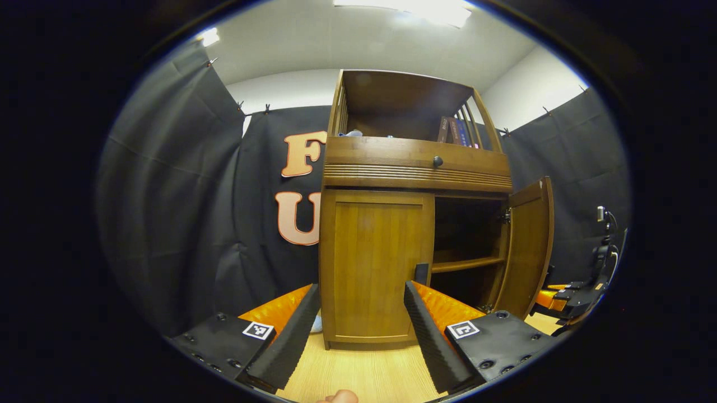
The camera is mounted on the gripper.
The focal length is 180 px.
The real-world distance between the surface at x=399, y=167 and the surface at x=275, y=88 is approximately 159.4 centimetres.
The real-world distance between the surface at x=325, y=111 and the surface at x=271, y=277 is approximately 125.4 centimetres.
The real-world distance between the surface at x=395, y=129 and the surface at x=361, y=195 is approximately 63.2 centimetres.
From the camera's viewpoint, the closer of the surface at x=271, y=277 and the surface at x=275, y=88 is the surface at x=271, y=277.
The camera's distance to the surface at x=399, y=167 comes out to 41.3 centimetres.
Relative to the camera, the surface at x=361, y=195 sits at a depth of 41.1 centimetres.
